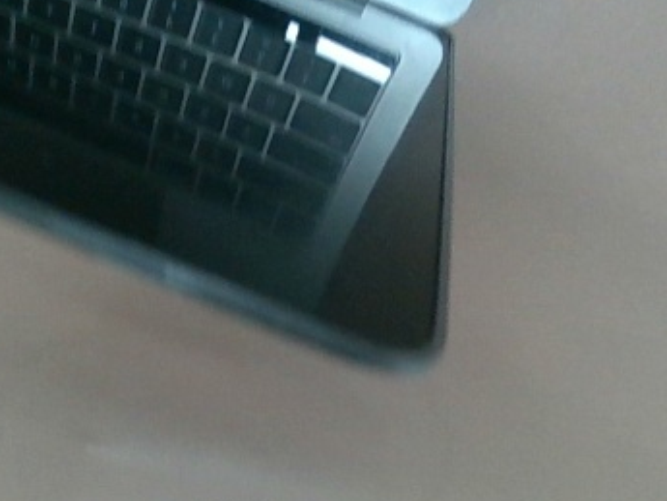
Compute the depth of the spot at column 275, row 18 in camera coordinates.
The depth is 277 mm.

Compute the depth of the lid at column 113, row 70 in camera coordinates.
The depth is 295 mm.

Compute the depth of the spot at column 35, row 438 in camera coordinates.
The depth is 386 mm.

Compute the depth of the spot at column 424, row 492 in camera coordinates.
The depth is 367 mm.

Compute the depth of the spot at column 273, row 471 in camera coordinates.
The depth is 373 mm.

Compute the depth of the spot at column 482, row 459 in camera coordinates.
The depth is 354 mm.

